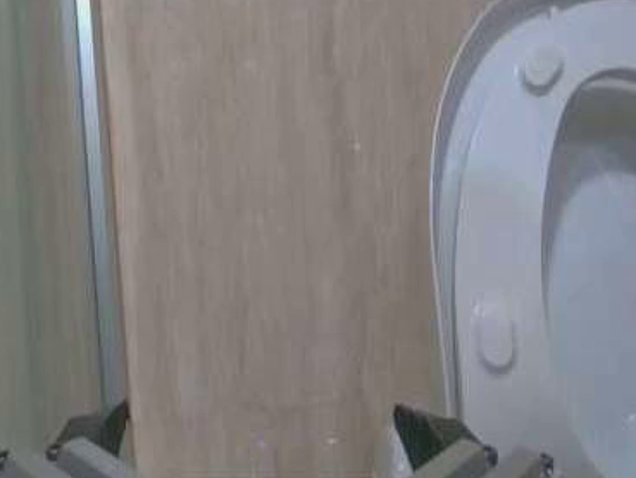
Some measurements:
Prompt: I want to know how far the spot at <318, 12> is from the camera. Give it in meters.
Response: 0.885 m.

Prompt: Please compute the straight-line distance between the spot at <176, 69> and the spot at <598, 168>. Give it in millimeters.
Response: 586 mm.

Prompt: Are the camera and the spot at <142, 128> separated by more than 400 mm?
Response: Yes.

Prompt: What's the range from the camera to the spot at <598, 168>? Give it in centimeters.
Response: 63.7 cm.

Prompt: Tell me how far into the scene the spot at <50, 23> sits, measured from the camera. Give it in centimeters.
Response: 75.0 cm.

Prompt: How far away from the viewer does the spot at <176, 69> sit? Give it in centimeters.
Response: 86.3 cm.

